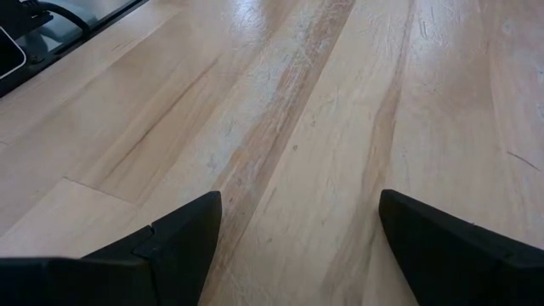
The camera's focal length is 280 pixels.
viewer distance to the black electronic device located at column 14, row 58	0.173 metres
